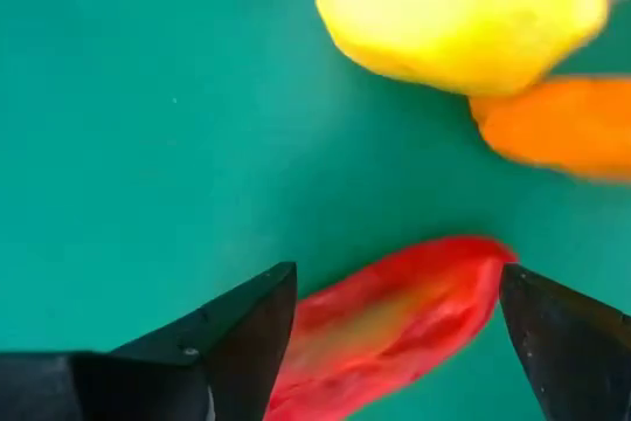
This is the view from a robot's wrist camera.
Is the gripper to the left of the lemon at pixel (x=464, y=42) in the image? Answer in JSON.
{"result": true}
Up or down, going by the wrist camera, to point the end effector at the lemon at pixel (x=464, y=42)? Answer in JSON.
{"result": "up"}
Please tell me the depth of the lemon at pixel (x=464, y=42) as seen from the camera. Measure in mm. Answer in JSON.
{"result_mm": 91}
